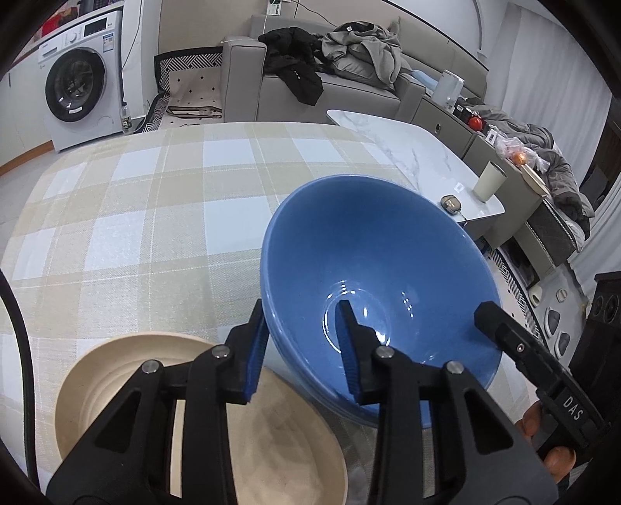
<question>How far into the scene is the point at [161, 322], counting from the camera?</question>
<answer>Around 21.0cm.</answer>
<question>Find the distance between the point at [278, 331] and the camera.</question>
<answer>Around 11.0cm.</answer>
<question>What depth does the camera see the point at [369, 103] at?</question>
<answer>Around 179.6cm.</answer>
<question>Is the point at [127, 127] at less than 75cm from the camera?</question>
<answer>No.</answer>
<question>Report the depth value at the point at [435, 399].</question>
<answer>Around 6.7cm.</answer>
